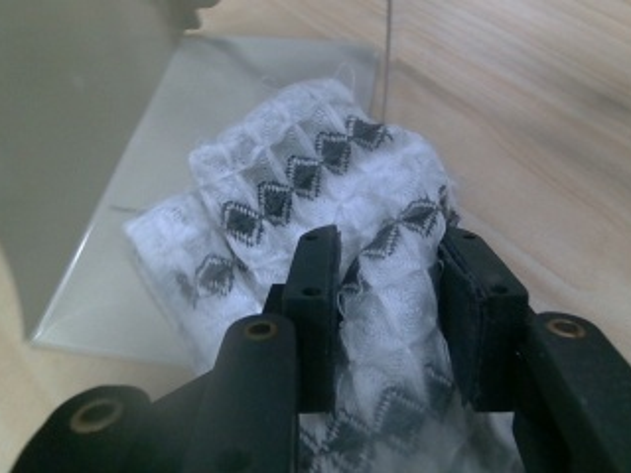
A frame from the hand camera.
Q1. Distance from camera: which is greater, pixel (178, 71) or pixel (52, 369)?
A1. That's pixel (178, 71).

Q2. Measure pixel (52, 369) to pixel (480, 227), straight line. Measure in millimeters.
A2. Looks like 132 mm.

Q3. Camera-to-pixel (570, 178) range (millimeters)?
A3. It's roughly 138 mm from the lens.

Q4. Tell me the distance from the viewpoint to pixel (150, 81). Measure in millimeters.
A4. Somewhere near 170 mm.

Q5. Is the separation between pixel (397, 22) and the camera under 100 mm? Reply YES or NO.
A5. NO.

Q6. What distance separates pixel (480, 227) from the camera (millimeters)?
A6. Estimated at 133 mm.

